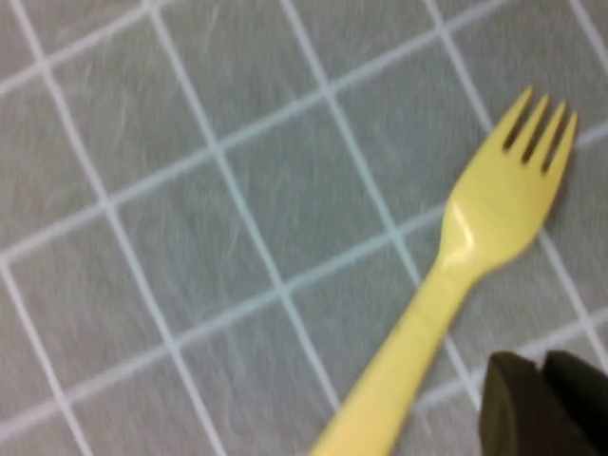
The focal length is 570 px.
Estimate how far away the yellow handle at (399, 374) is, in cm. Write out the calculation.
Real size ≈ 1.6 cm
Edges: (374, 357), (418, 387)
Size in the image = √((418 − 374)² + (387 − 357)²) = 53 px
Depth = focal length × real size / size in the image = 570 × 1.6 / 53 = 17.2 cm
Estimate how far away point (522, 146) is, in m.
0.183
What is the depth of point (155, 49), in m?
0.195
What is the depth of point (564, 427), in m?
0.087
